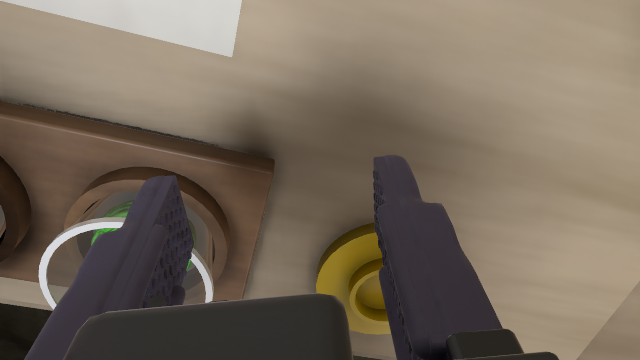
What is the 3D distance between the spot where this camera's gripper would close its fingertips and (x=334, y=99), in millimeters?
85

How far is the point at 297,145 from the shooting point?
0.781 ft

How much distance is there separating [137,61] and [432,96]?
0.453ft

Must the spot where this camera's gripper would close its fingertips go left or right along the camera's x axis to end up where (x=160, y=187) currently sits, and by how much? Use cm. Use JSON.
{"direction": "left", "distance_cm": 3.5}

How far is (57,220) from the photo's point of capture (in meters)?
0.237

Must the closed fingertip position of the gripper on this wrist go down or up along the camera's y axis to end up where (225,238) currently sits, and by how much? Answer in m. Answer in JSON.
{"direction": "down", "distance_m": 0.022}

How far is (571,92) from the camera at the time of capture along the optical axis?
229 millimetres

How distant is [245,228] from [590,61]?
18.5 centimetres

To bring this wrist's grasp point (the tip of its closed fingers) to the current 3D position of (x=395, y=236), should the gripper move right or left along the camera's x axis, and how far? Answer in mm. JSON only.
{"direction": "right", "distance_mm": 32}

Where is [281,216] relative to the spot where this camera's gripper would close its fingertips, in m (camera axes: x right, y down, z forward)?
(-0.008, 0.013, 0.103)

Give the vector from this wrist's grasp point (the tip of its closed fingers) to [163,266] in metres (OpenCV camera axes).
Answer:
(-0.030, 0.017, -0.028)

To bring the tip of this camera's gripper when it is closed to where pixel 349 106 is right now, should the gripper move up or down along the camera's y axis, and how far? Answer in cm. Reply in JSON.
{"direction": "up", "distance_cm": 4.3}

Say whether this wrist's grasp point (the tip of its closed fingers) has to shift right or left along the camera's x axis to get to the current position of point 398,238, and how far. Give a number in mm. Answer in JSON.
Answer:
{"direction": "right", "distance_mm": 32}

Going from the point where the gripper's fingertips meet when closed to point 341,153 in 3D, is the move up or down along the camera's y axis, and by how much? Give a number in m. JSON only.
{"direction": "up", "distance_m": 0.021}

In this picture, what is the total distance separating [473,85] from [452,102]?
1.2 centimetres

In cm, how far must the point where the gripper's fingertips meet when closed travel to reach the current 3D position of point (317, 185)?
9.4

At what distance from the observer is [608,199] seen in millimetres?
262

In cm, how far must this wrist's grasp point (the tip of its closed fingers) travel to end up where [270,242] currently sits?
11.6

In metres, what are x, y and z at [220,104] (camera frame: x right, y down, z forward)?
(-0.048, -0.036, 0.225)

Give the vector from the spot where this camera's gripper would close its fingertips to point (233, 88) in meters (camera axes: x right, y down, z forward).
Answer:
(-0.027, -0.050, 0.064)
